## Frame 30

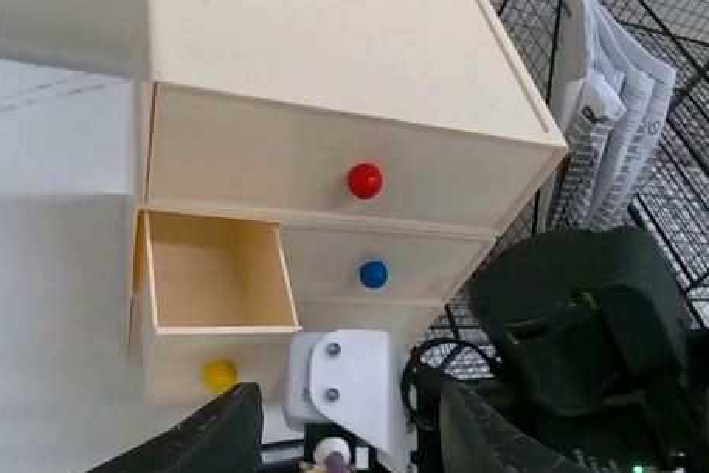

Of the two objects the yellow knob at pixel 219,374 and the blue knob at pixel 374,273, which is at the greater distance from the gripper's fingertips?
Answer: The blue knob.
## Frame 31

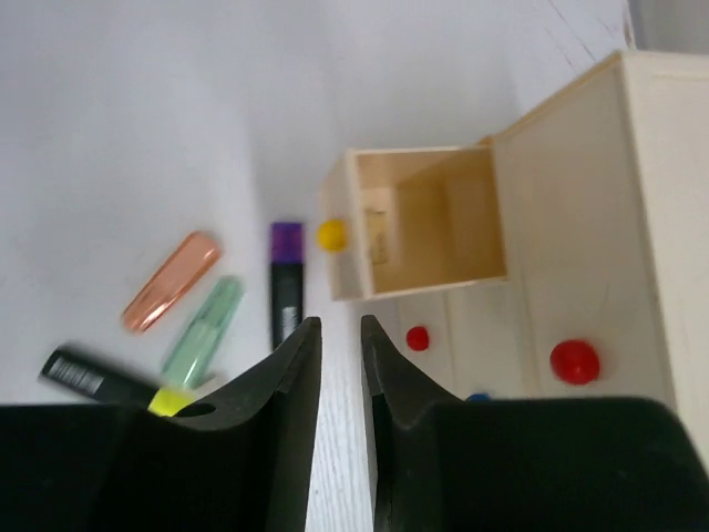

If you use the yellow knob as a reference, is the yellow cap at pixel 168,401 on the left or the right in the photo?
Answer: Left.
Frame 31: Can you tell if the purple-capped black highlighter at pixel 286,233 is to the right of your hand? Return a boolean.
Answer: False
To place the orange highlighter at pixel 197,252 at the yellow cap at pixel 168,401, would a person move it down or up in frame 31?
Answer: Down.
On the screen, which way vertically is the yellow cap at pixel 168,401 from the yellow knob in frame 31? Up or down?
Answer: Down.
